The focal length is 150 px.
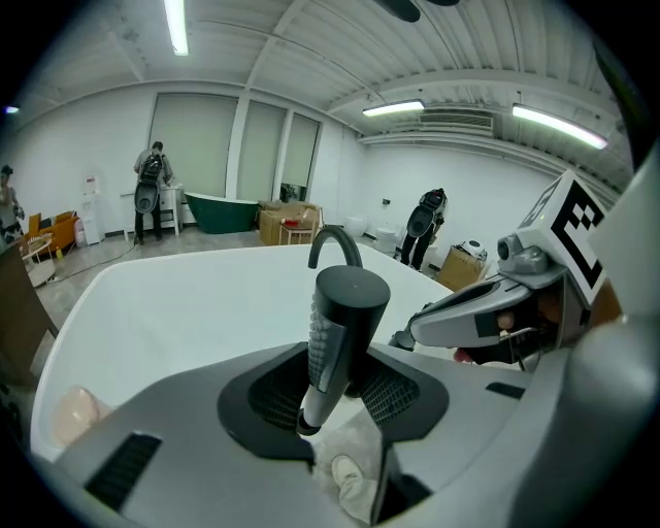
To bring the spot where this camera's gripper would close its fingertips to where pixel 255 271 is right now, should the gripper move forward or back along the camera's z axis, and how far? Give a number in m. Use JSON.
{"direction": "forward", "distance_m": 0.596}

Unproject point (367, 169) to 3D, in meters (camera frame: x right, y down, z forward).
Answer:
(1.029, -2.612, 3.807)

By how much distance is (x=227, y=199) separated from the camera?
8.081 ft

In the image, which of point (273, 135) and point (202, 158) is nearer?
point (202, 158)

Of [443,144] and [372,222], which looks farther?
[372,222]

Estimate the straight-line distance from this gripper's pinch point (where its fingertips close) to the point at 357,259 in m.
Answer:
0.141

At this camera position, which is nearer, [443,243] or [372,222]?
[443,243]

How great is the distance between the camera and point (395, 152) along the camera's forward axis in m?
3.106

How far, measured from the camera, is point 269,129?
2.448 metres

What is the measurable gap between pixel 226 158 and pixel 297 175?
5.194ft

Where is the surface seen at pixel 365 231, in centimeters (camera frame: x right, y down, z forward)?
(99.8, -94.0, 424.8)

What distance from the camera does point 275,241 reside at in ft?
6.935

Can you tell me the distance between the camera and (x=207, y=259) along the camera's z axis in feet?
1.847

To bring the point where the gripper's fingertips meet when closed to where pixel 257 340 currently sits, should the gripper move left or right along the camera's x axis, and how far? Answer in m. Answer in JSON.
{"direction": "left", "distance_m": 0.392}

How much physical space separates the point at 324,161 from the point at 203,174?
2.622 m

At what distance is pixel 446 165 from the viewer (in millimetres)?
2374

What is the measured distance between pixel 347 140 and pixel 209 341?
14.964 feet

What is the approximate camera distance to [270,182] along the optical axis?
3.043 meters

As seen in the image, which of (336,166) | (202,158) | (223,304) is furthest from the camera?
(336,166)

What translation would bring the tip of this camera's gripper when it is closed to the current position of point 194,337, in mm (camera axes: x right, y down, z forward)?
(-633, 283, 434)

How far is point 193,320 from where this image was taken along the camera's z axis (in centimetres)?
54.3

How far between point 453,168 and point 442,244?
5.108ft

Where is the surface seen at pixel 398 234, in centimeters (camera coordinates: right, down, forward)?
(148.1, -65.8, 317.0)

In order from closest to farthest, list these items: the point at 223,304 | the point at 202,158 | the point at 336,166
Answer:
the point at 223,304, the point at 202,158, the point at 336,166

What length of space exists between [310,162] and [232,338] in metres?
3.877

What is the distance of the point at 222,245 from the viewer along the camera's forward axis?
195.5 centimetres

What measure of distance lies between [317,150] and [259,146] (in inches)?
51.13
